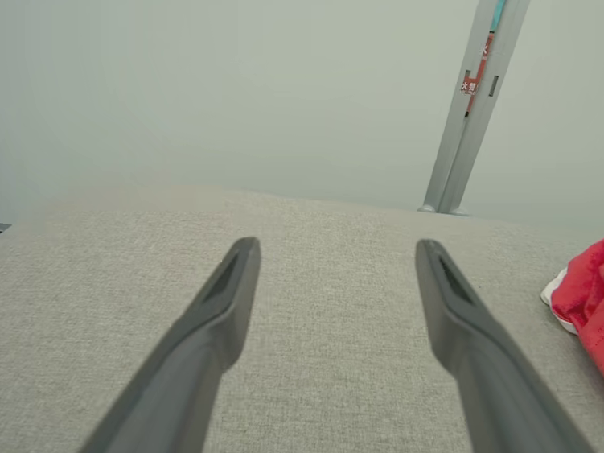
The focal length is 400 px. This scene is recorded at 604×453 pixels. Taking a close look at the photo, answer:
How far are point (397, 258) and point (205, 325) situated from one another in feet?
0.995

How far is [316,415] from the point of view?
22.0 centimetres

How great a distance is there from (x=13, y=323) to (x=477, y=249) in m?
0.394

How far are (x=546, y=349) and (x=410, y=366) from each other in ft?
0.358

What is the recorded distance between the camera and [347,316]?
28.7 centimetres

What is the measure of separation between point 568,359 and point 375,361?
0.142m

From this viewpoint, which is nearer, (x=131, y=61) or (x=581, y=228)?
(x=131, y=61)

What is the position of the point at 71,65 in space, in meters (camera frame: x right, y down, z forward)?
(-0.399, -0.279, 0.697)

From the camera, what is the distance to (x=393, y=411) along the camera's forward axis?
0.740ft

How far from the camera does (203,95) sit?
706 millimetres

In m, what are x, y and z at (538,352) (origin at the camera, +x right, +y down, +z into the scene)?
(0.170, 0.090, 0.270)

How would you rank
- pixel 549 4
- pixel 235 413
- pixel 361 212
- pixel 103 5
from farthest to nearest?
pixel 103 5, pixel 549 4, pixel 361 212, pixel 235 413

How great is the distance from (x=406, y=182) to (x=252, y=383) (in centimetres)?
60.5

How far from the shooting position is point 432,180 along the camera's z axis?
0.757 m

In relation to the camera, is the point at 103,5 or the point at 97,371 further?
the point at 103,5

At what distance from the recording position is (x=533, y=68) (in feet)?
2.110

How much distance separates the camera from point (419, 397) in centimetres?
23.4

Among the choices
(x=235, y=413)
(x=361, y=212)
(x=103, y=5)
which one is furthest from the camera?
(x=103, y=5)

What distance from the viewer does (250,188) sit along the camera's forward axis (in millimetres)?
788

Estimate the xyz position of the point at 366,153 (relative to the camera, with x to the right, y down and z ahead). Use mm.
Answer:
(123, -138, 737)

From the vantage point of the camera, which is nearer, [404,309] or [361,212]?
[404,309]

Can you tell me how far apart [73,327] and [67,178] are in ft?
2.113

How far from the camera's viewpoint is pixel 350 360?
0.834ft
